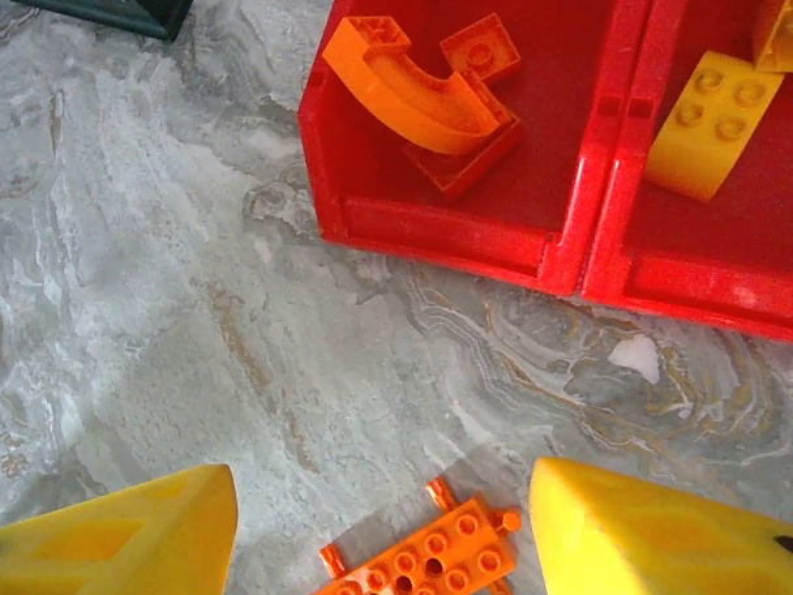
(1) to get to the studded yellow lego @ (774, 22), which way does the gripper go and how far on each axis
Solution: About 15.3 centimeters to the right, 8.3 centimeters up and 15.2 centimeters forward.
(2) Find how much the curved orange lego @ (446, 116) is above or below the end effector axis, per the wrist camera.
Solution: Just 4.8 centimeters up.
(3) Is the curved orange lego @ (446, 116) left or right of the robot hand?
Solution: The curved orange lego @ (446, 116)? right.
